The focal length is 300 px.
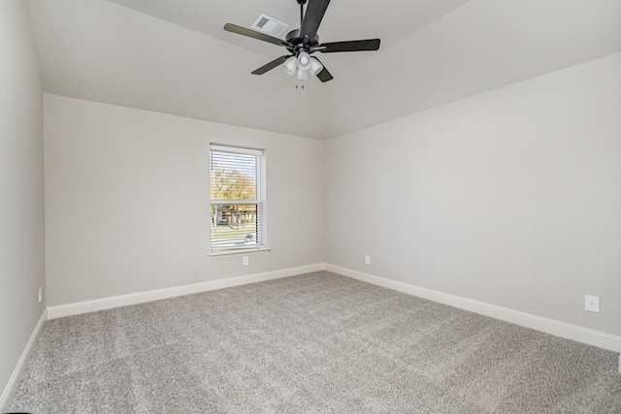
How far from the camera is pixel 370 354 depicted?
236cm

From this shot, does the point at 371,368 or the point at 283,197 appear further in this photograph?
the point at 283,197

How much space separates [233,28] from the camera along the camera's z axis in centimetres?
210

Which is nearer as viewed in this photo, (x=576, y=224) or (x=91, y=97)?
(x=576, y=224)

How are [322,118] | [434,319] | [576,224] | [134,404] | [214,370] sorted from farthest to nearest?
[322,118] → [434,319] → [576,224] → [214,370] → [134,404]

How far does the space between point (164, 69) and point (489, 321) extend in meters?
4.29

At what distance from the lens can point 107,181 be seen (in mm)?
3408

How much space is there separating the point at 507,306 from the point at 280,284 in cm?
284

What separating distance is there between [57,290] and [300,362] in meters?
2.79

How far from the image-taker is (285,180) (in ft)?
16.1

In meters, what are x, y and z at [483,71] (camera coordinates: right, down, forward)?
(1.71, -1.34, 2.92)

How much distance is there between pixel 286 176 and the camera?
4918 mm

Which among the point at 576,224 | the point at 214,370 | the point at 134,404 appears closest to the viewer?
the point at 134,404

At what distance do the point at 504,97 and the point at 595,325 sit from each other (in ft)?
7.25

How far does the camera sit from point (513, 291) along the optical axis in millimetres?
2963

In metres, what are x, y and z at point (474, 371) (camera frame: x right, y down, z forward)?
(1.16, 1.17, 2.09)

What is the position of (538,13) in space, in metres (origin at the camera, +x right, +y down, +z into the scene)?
(1.77, -1.51, 2.29)

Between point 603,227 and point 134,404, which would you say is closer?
point 134,404

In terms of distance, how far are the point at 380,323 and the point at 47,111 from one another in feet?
13.4

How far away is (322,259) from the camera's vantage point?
5.40 meters

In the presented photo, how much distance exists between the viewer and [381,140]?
432cm

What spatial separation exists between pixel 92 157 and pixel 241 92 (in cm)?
187

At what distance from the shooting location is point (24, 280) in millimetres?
2174
